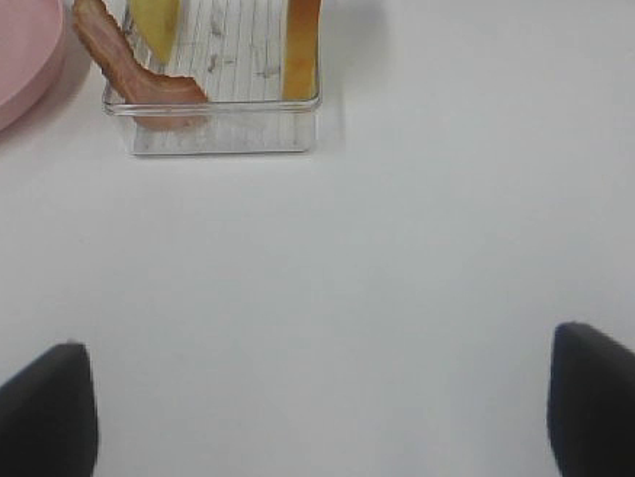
<question>Estimate depth: point (369, 109).</question>
<answer>19.5 inches</answer>
<question>Is it the case that point (353, 428) lies farther from the camera than point (563, 370)? (Y/N)</question>
<answer>Y</answer>
<question>which one is more distant point (122, 377) or point (590, 140)</question>
<answer>Point (590, 140)</answer>
<question>Given 30 inches, is point (565, 114) nearer the camera than that? (Y/N)</question>
<answer>Y</answer>
